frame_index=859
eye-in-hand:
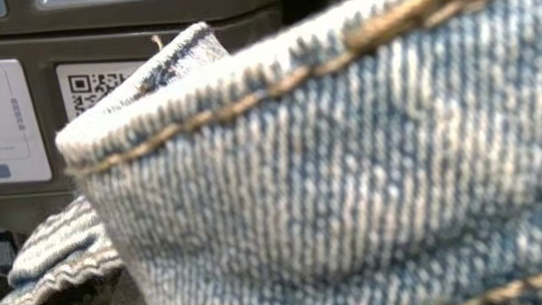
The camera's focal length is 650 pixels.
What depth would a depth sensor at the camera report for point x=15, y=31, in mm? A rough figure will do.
412 millimetres
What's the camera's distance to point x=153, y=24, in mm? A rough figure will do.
425 millimetres
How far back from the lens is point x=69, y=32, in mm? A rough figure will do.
421 millimetres
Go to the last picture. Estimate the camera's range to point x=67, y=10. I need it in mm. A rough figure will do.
409 millimetres
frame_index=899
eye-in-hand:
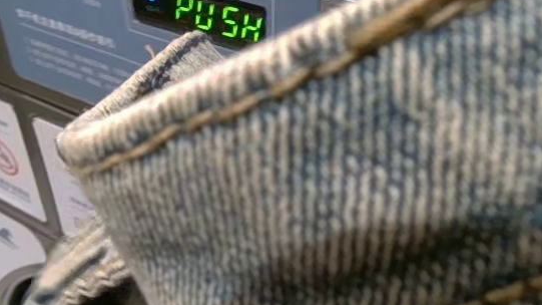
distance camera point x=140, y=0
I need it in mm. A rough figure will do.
300 millimetres
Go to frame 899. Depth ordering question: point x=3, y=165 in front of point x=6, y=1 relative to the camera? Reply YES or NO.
NO
